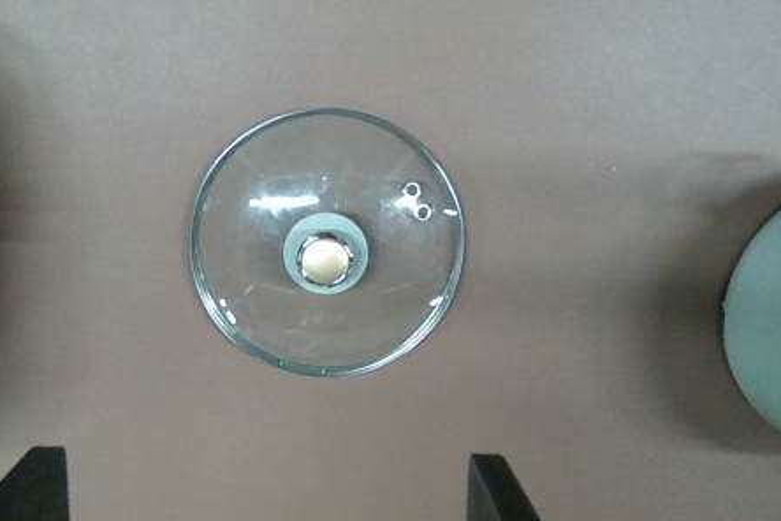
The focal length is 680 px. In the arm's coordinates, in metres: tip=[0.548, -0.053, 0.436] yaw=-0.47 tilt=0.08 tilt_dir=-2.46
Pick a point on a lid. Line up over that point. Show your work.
Lid: at (329, 263)
Going straight down, the gripper lands at: (315, 229)
Gap right in the image ≈ 0.011 m
Gap up in the image ≈ -0.025 m
Image right, in the arm's axes = (cos(yaw), sin(yaw)) = (cos(-0.47), sin(-0.47)) = (0.892, -0.453)
Image up, in the arm's axes = (-sin(yaw), cos(yaw)) = (0.453, 0.892)
Move = gap right × image right + gap up × image up = 0.011 × (0.892, -0.453) + (-0.025) × (0.453, 0.892) = (-0.002, -0.027) m
Target = tip + move = (0.548, -0.053) + (-0.002, -0.027) = (0.546, -0.080) m
Length of the move = √((-0.002)² + (-0.027)²) = 0.027 m
Already lined up (within 0.02 m)? 0.027 ≥ 0.02, so no
